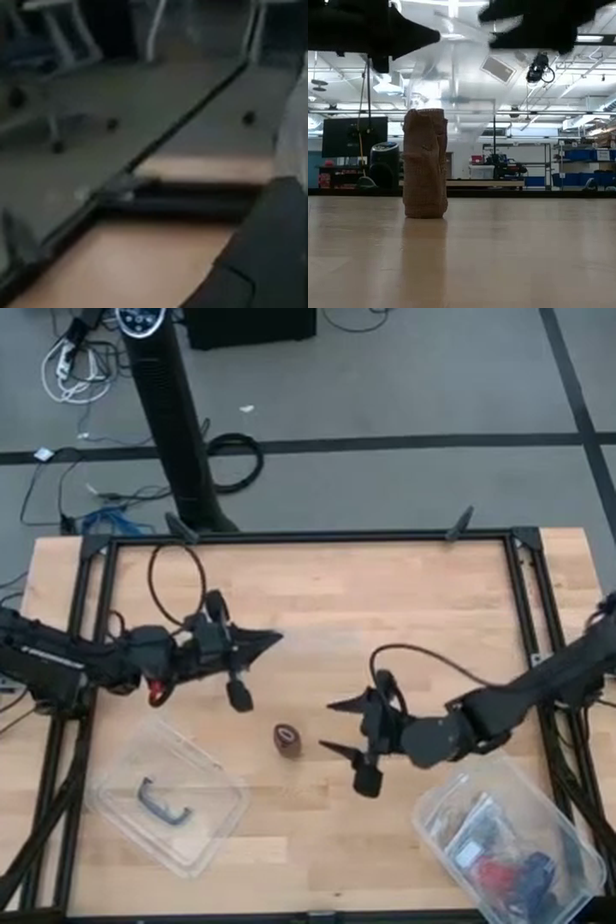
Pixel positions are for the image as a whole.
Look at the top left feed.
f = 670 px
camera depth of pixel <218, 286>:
0.071m
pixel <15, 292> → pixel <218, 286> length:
0.555m
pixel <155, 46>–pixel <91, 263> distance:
4.797m
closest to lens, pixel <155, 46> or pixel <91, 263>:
Pixel <91, 263>
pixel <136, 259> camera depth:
0.635m
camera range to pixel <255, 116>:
3.639m
